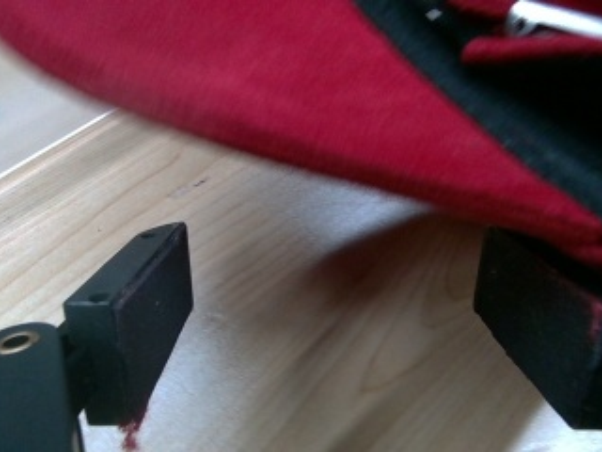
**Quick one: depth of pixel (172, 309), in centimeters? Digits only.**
9.2

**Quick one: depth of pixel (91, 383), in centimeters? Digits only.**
6.9

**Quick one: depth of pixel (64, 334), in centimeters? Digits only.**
6.8

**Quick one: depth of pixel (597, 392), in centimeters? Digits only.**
6.8

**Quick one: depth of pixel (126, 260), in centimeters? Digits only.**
8.1

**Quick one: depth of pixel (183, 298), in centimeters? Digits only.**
9.9

